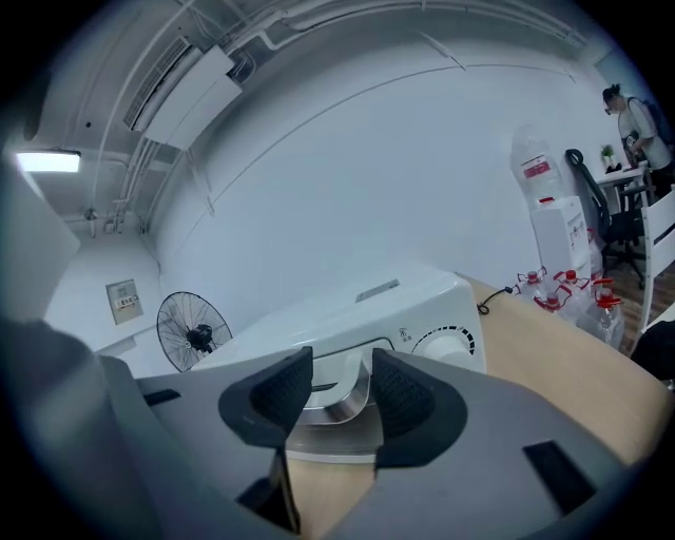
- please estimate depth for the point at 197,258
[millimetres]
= 1410
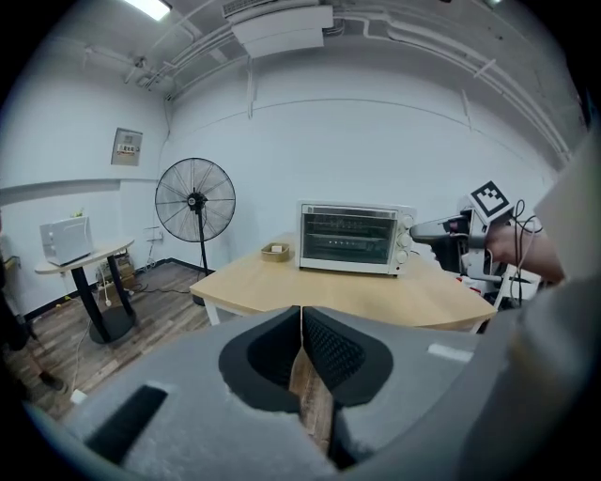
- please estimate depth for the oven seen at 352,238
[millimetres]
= 503
